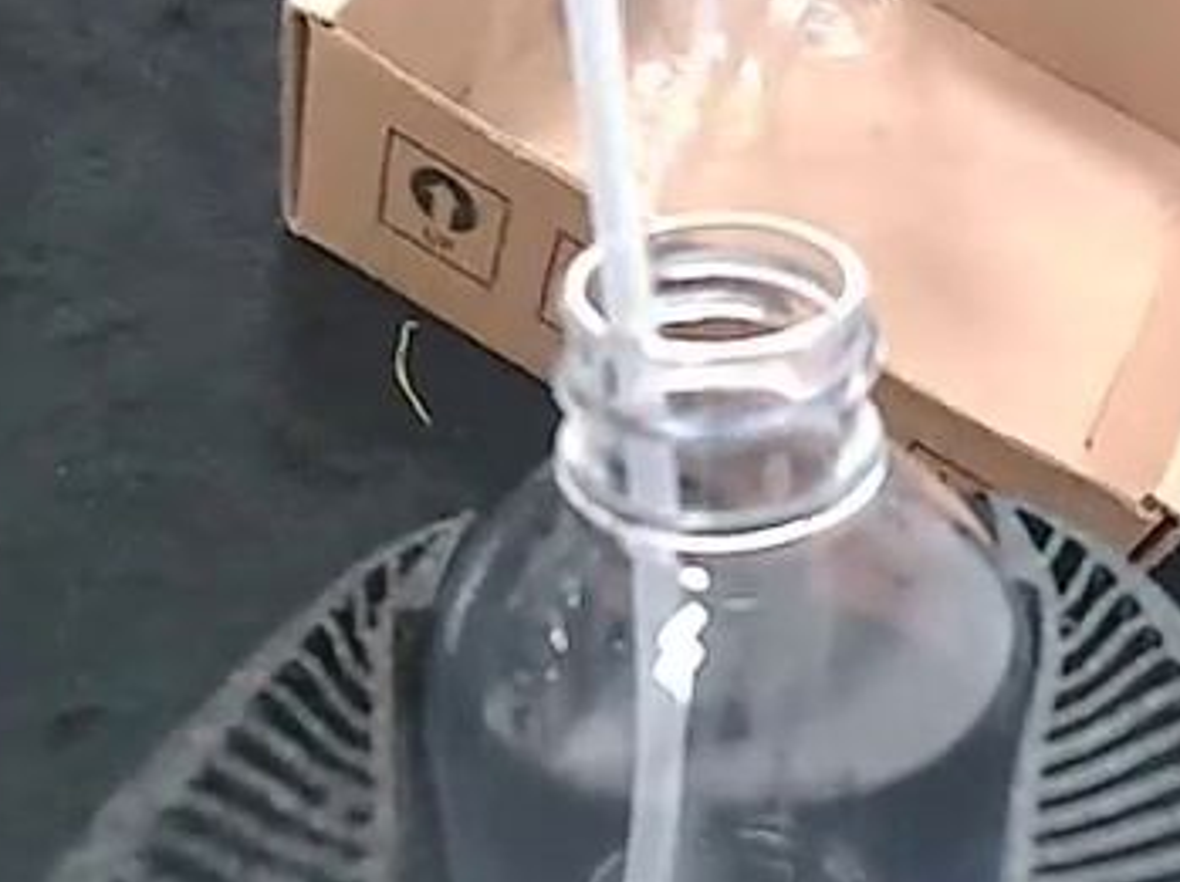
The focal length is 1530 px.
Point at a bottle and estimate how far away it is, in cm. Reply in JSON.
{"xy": [850, 653], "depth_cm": 11.0}
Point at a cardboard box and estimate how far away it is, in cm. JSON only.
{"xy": [1070, 167], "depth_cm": 34.2}
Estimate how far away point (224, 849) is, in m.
0.100
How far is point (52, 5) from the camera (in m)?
0.291
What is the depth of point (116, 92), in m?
0.283
